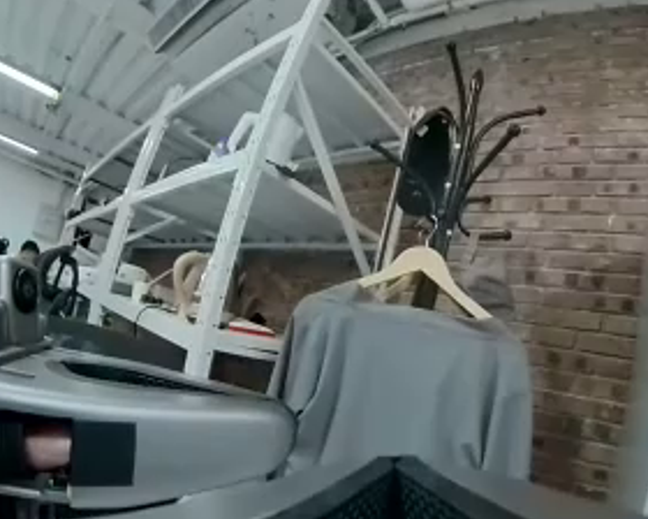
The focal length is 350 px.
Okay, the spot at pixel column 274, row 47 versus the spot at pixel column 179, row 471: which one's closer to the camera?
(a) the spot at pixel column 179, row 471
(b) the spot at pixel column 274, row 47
(a) the spot at pixel column 179, row 471
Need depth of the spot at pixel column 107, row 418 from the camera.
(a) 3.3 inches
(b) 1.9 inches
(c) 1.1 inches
(a) 3.3 inches
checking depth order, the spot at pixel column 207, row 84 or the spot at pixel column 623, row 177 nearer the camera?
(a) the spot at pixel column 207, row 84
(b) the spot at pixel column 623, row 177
(b) the spot at pixel column 623, row 177
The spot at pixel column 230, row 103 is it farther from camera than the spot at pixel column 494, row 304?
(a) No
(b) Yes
(b) Yes
